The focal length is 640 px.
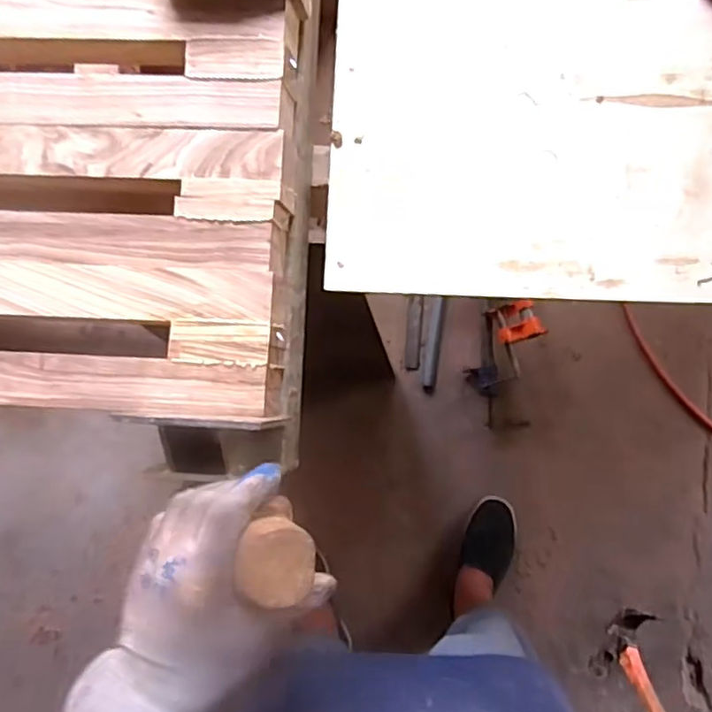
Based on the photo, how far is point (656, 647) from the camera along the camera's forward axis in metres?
1.229

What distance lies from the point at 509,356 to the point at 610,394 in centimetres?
25.4

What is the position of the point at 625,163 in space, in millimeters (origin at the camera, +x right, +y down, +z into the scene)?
(241, -171, 547)

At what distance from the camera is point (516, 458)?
52.08 inches

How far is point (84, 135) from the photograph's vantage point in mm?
551

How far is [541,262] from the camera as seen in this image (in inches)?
22.12

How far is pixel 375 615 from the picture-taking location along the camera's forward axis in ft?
4.334

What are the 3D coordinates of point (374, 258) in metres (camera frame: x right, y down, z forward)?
(0.020, -0.089, 0.590)

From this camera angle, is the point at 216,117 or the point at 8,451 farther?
the point at 8,451

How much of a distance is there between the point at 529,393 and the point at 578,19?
851mm

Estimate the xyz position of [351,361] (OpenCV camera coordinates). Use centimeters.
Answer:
(-0.2, 1.1, 140.8)

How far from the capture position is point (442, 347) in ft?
4.403

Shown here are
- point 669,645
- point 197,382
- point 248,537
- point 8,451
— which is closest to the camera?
point 248,537

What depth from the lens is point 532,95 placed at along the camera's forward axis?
1.861 ft

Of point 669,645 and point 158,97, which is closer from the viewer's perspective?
point 158,97

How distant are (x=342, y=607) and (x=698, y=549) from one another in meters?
0.735

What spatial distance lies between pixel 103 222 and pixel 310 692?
0.473 m

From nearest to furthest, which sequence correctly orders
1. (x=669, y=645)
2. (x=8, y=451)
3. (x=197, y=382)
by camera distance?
(x=197, y=382) → (x=669, y=645) → (x=8, y=451)

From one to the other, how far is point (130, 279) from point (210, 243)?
0.072 meters

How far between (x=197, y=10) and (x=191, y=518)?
0.409 m

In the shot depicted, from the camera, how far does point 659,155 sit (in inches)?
21.29

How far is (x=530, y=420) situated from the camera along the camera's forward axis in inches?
51.71

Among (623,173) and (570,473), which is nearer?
(623,173)
